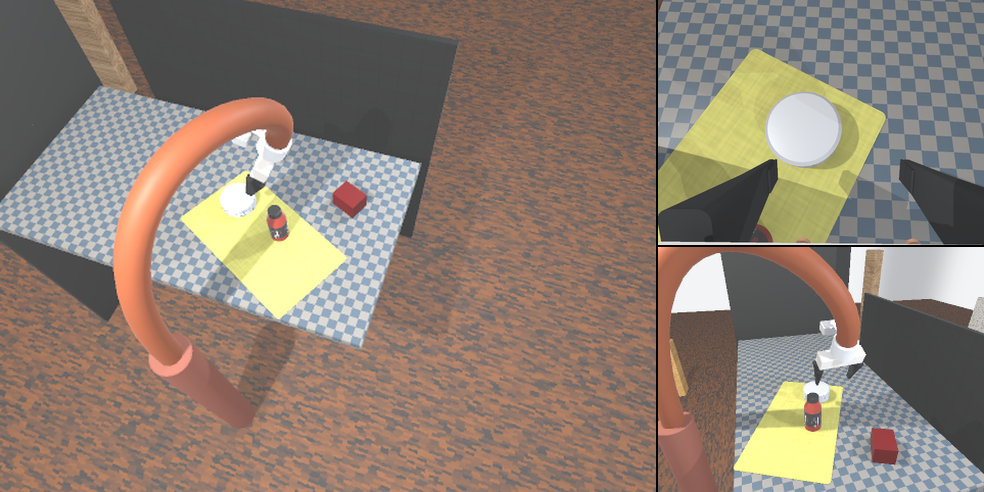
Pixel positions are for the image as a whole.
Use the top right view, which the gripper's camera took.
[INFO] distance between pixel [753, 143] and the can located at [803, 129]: 7.5 centimetres
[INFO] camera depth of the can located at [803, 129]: 20.2 centimetres
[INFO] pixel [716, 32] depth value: 28.1 centimetres
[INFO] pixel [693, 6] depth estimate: 29.6 centimetres
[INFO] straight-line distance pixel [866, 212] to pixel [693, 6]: 39.1 centimetres
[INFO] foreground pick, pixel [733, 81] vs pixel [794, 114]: pixel [794, 114]
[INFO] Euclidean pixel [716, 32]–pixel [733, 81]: 9.0 centimetres
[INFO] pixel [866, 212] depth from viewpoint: 21.2 centimetres
